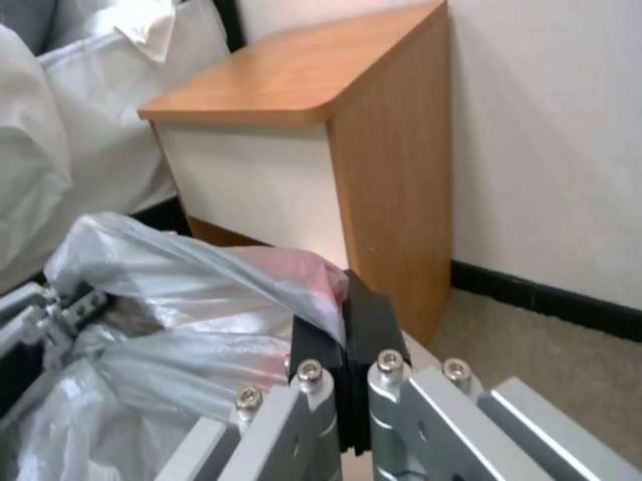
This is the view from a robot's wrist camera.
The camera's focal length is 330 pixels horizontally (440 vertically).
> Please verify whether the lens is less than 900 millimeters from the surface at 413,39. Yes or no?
Yes.
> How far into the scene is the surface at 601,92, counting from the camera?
412 millimeters.
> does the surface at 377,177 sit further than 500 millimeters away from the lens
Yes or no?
No.
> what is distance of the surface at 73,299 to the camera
201 millimeters.
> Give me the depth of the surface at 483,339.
590 millimeters.
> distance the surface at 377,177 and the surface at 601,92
309 millimeters.
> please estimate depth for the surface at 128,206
562 millimeters.
